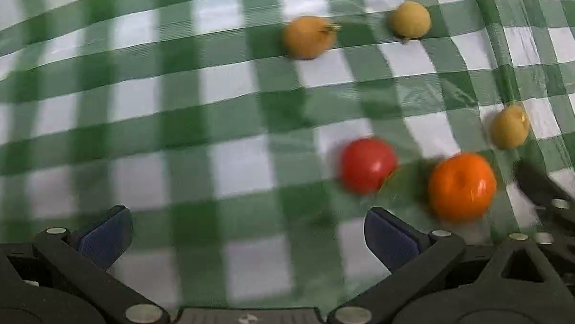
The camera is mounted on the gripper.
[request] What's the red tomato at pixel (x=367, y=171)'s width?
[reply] about 29 mm
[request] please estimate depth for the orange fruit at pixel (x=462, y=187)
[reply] about 158 mm
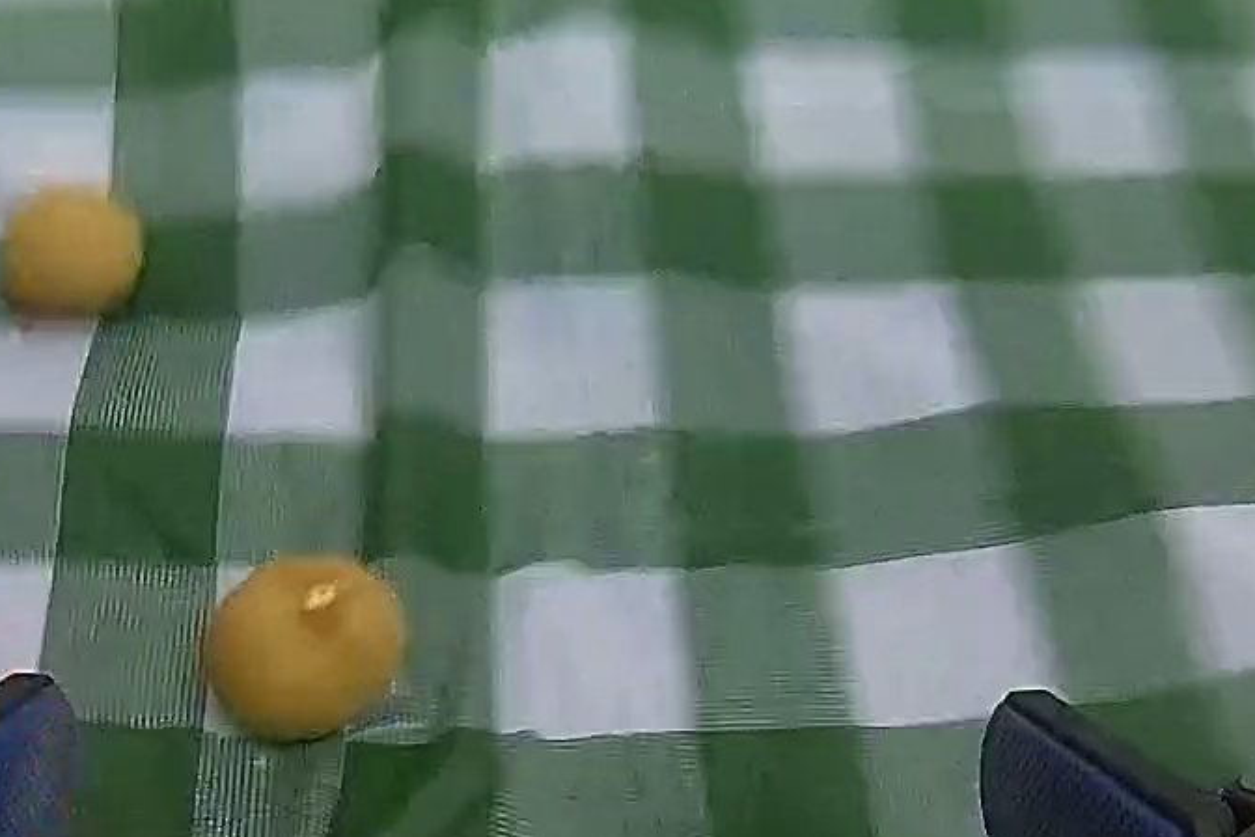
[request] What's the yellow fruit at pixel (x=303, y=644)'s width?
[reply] about 30 mm
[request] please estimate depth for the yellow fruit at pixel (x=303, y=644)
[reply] about 194 mm
